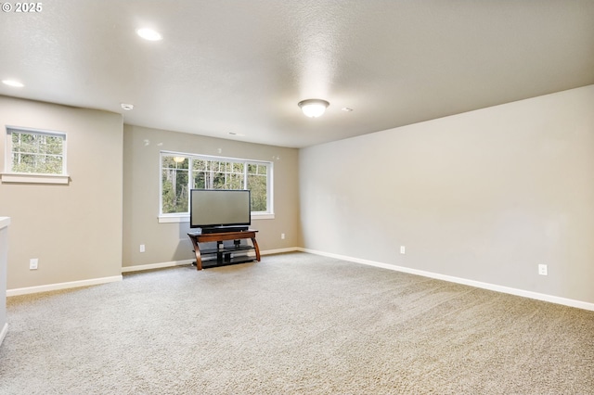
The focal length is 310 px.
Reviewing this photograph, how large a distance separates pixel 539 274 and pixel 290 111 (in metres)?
3.49

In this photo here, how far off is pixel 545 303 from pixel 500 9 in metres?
3.02

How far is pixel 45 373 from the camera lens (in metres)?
1.94

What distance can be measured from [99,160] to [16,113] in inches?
37.4

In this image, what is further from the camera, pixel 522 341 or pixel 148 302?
pixel 148 302

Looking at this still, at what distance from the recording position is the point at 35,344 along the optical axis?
7.61 feet

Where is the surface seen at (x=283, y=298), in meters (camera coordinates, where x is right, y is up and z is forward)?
(-0.15, -1.13, 3.45)

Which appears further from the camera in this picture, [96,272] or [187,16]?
[96,272]

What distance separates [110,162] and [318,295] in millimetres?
3212

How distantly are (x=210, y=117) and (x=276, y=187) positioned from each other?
2496 millimetres

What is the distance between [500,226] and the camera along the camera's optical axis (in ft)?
12.3

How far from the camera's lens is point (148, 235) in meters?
4.95

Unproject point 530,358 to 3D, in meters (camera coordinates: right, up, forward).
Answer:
(1.61, -1.11, 2.12)

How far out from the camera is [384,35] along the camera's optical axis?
7.19 feet

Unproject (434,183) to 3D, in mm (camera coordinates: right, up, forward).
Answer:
(1988, 208, 4438)

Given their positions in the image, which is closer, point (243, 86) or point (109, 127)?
point (243, 86)

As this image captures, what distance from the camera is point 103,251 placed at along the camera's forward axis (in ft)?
13.4

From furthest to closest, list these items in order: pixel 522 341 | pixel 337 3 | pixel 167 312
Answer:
pixel 167 312 > pixel 522 341 > pixel 337 3

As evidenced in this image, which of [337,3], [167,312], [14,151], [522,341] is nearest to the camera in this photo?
[337,3]

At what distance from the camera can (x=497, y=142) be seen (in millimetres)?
3771

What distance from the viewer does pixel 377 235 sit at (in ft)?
17.0

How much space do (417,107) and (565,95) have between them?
1.47 metres

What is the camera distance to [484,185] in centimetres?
390
